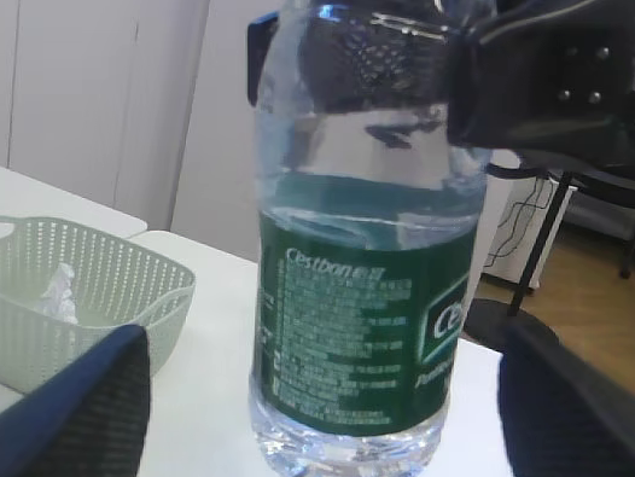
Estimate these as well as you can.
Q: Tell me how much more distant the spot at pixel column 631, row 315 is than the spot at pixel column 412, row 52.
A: 2.70 m.
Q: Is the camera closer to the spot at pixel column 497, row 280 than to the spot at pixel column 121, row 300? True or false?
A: False.
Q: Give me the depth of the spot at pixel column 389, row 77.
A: 0.17 m.
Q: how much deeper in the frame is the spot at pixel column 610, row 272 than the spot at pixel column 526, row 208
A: 0.79 m.
